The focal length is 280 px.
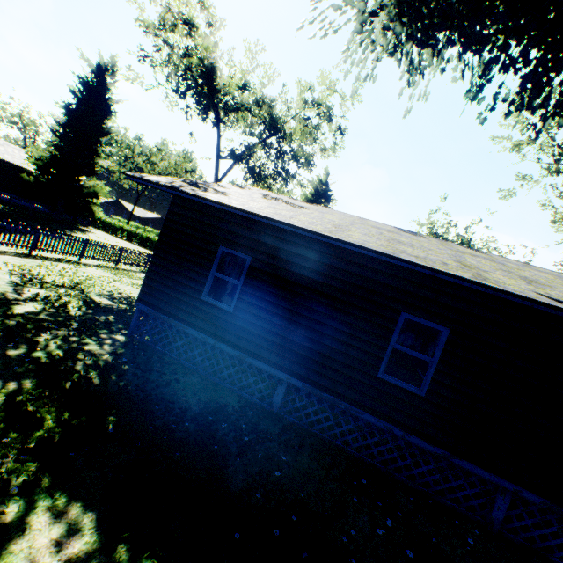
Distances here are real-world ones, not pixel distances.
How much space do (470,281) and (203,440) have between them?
18.3 feet

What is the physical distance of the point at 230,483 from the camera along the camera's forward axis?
4.50 meters

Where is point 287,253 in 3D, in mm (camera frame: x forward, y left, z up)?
(7332, -149, 722)

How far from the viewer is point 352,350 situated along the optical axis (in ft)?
22.0

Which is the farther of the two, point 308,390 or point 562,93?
point 562,93

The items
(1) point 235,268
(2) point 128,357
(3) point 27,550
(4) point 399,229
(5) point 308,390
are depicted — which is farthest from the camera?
(1) point 235,268

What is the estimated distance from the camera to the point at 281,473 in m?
5.13

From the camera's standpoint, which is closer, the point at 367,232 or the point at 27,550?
the point at 27,550

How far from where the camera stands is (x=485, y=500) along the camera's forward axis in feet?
19.1

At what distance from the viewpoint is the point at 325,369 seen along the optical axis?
6844 mm

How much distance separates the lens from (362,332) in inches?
262

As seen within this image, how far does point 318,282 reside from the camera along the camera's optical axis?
23.1 ft

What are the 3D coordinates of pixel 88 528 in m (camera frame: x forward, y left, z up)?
(3.16, 2.17, -2.77)

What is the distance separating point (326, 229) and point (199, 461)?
203 inches

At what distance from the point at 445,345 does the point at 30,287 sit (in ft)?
41.7

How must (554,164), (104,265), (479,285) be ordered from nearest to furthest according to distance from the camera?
(479,285), (104,265), (554,164)

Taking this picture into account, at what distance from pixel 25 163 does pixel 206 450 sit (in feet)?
139

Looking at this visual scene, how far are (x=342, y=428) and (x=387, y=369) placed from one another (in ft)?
22.0

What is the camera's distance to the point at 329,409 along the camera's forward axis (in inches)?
269

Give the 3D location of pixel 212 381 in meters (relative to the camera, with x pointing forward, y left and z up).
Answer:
(7.68, 1.88, -2.72)

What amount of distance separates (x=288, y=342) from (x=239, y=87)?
858 inches

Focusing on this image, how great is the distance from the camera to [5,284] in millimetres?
9070

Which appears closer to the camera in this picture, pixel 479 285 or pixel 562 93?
pixel 479 285
